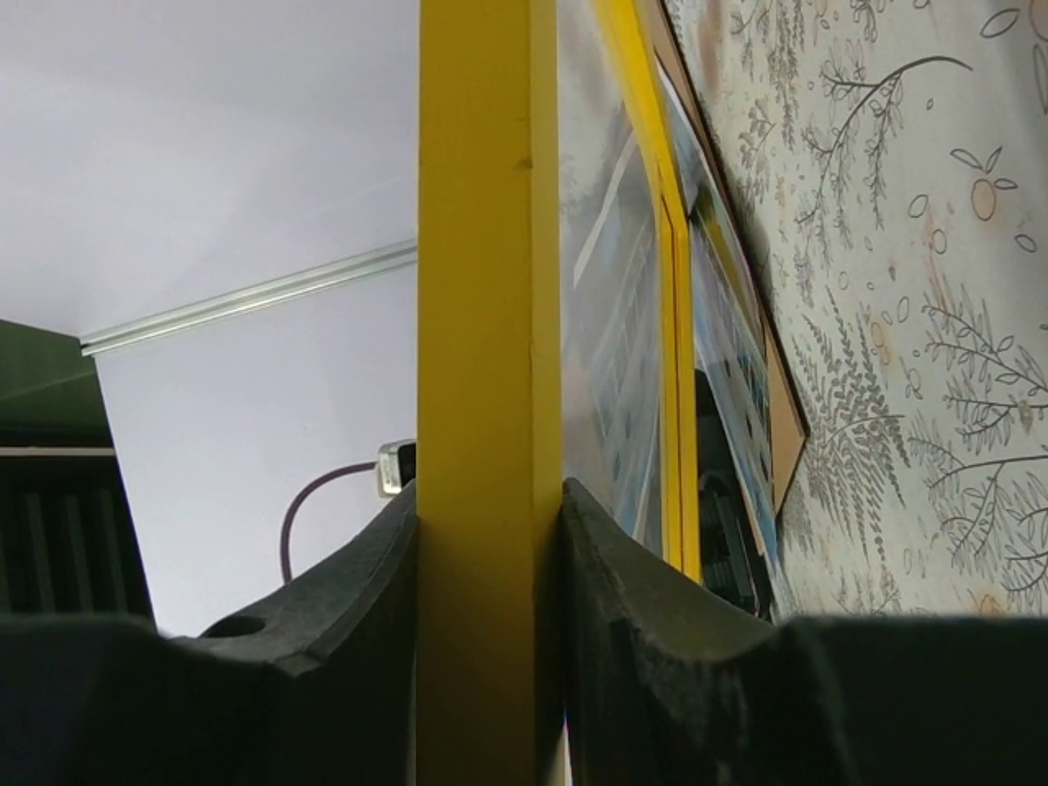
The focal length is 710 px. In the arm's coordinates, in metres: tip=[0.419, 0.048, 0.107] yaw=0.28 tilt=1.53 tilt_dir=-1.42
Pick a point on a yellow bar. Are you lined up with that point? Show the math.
Yellow bar: at (488, 713)
Where the gripper would land, going straight down: (1033, 378)
Offset right in the picture ≈ -0.007 m
Offset up in the picture ≈ 0.051 m, ignoring height (the point only appears below the landing spot because of the viewpoint)
Picture right, in the arm's axes = (cos(yaw), sin(yaw)) = (cos(0.28), sin(0.28)) = (0.961, 0.276)
Picture up, in the arm's axes = (-sin(yaw), cos(yaw)) = (-0.276, 0.961)
Move = offset right · picture right + offset up · picture up = -0.007 · (0.961, 0.276) + 0.051 · (-0.276, 0.961) = (-0.021, 0.047) m
New position = tip + move = (0.419, 0.048) + (-0.021, 0.047) = (0.398, 0.095) m
Distance to move = √((-0.021)² + 0.047²) = 0.051 m
Lined up (within 0.02 m)? 0.051 ≥ 0.02, so no
